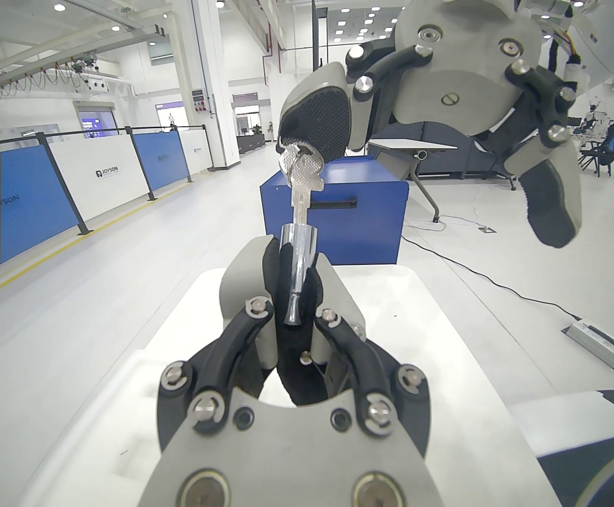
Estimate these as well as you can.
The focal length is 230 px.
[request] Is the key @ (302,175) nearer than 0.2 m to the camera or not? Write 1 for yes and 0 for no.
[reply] 1
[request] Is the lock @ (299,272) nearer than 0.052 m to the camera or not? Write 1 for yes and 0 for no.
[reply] 0
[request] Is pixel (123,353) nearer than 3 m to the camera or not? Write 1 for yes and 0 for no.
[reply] 1
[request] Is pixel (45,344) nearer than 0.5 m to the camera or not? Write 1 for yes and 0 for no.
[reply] 0
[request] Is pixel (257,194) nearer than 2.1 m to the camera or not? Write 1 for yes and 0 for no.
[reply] 0
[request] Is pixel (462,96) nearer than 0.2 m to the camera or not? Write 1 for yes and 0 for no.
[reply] 1
